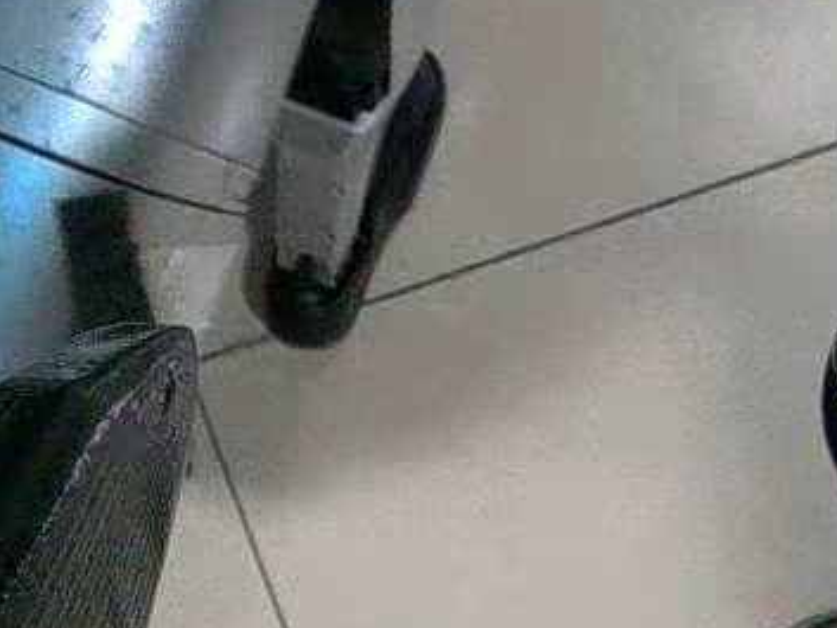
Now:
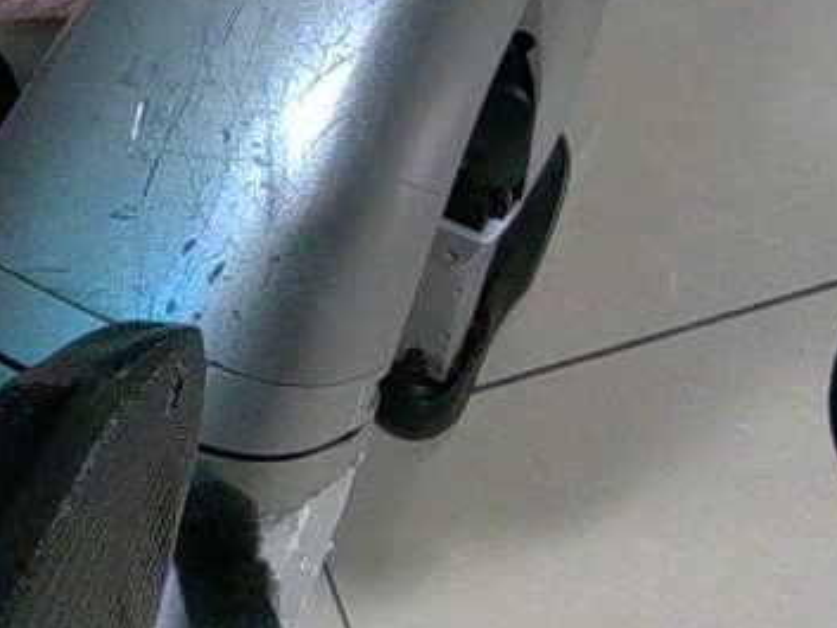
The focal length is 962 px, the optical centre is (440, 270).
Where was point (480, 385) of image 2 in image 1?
[369, 298]
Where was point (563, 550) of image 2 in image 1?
[455, 454]
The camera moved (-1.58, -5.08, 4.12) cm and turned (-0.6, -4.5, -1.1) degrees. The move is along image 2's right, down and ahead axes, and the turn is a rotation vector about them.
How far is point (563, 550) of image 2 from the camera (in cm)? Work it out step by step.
In image 1: (455, 454)
Lens distortion: small
Corrected for the turn = (455, 454) rotated by (0.6, 4.5, 1.1) degrees = (527, 445)
Disparity in y = 445 − 550 = -105 px
Pixels from centre = 445 − 270 = 175 px
Depth = (focal length × move down − pixels from centre × move ahead) / disparity = (962 × (-5.08) − 175 × 4.12) / (-105) = (-4886.96 − 721) / (-105) = -5607.96 / (-105) = 53.4 cm
